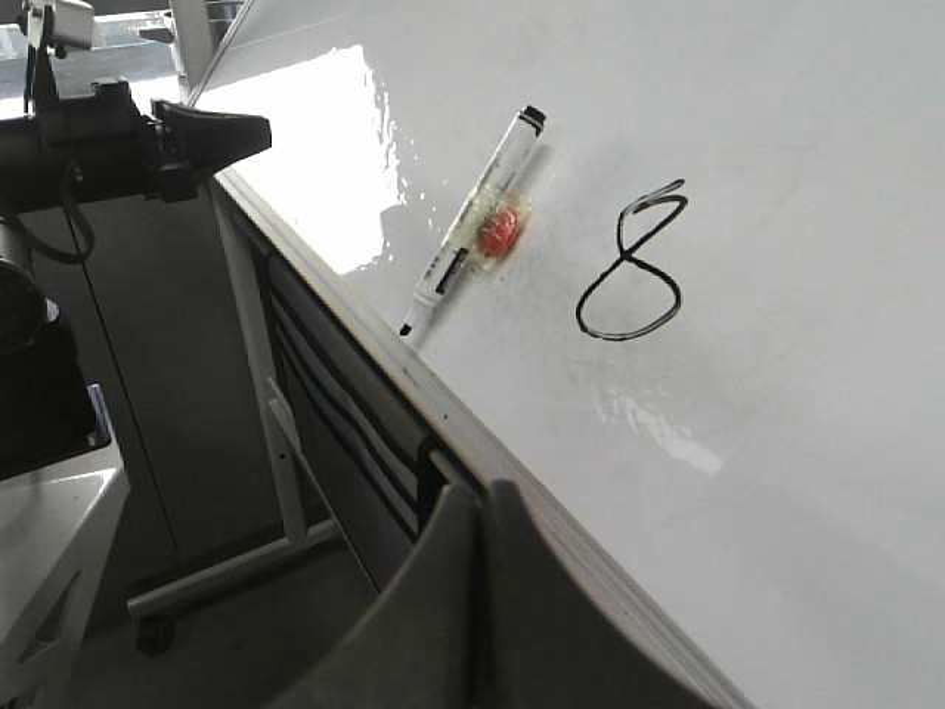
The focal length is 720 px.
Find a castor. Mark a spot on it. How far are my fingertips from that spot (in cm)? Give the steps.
Where the fingertips would meet: at (482, 535), depth ≈ 11.7 cm
Castor: at (155, 632), depth ≈ 131.6 cm
Forward = object depth − fingertip depth = 131.6 − 11.7 = 119.9 cm
Right of the fingertips ≈ -58.3 cm
Down from the fingertips ≈ 49.8 cm
Total distance = √(forward² + right² + down²) = √(119.9² + (-58.3)² + 49.8²) = 142.3 cm
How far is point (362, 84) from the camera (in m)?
0.596
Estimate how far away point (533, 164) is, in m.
0.401
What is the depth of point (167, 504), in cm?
125.5
